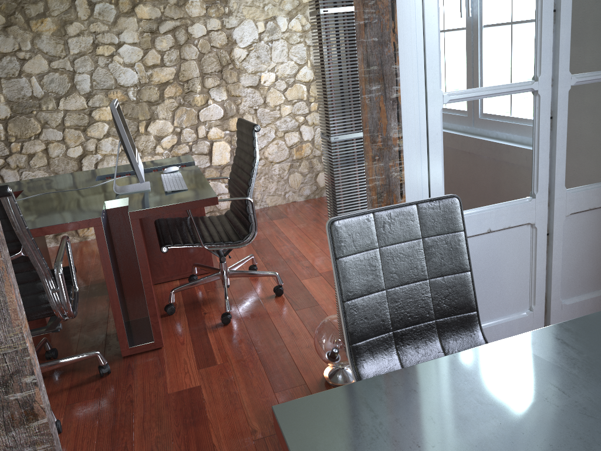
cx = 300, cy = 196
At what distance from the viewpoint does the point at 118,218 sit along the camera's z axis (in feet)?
8.90

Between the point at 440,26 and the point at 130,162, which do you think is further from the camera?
the point at 130,162

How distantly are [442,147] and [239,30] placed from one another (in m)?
3.01

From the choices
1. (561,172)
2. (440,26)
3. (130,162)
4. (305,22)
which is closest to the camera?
(440,26)

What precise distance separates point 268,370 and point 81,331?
120 centimetres

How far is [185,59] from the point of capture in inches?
171

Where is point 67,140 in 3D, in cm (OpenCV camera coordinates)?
(-189, -45, 422)

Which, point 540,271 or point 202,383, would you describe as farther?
point 202,383

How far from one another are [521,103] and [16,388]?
6.59 feet

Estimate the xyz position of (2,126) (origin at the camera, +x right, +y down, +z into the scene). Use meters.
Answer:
(-2.33, -0.55, 4.06)

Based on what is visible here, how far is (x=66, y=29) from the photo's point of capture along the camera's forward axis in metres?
4.03

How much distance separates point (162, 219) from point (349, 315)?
6.37 ft

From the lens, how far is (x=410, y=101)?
1.78 metres

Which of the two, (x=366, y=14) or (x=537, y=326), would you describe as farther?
(x=537, y=326)

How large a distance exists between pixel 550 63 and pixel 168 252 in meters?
2.45

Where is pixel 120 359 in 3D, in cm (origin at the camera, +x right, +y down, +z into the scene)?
(-89, 81, 257)

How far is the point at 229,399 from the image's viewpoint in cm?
219

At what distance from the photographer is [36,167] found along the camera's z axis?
4.19m

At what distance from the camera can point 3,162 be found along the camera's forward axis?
13.5ft

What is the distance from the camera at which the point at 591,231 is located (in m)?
2.19

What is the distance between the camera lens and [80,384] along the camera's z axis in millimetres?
2398

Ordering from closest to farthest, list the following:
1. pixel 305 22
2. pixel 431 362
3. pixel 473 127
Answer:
pixel 431 362, pixel 473 127, pixel 305 22

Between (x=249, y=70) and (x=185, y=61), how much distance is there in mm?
548
